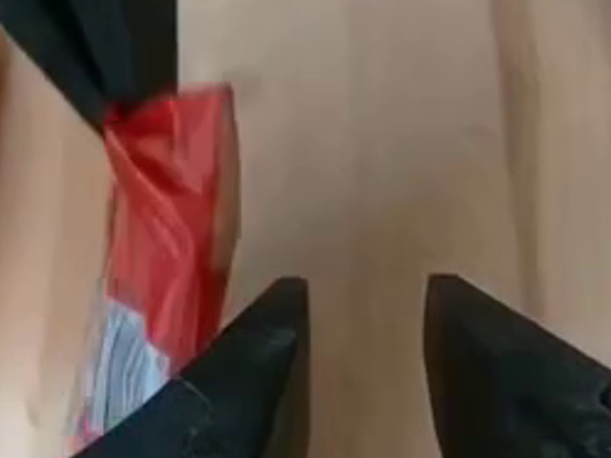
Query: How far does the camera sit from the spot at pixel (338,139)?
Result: roughly 232 millimetres
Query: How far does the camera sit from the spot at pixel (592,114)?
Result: roughly 184 millimetres
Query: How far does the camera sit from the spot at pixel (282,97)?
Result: roughly 250 millimetres
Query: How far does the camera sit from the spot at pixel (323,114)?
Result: roughly 237 millimetres
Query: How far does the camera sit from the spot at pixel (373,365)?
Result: roughly 207 millimetres
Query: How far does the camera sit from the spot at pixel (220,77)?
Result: roughly 271 millimetres
